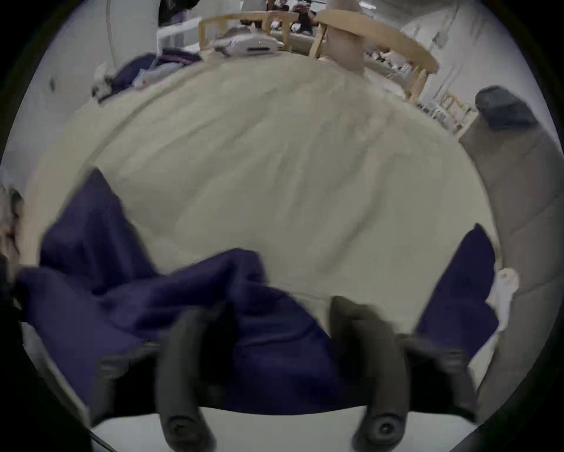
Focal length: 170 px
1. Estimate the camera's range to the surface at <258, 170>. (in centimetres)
14.7 centimetres.
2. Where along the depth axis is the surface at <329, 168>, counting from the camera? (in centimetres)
15.9 centimetres.
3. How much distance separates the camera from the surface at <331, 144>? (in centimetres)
17.4 centimetres.
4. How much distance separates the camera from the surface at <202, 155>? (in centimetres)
14.8 centimetres.
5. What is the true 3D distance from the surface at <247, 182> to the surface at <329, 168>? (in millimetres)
83 millimetres.
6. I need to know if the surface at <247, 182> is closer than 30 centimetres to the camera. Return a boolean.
True
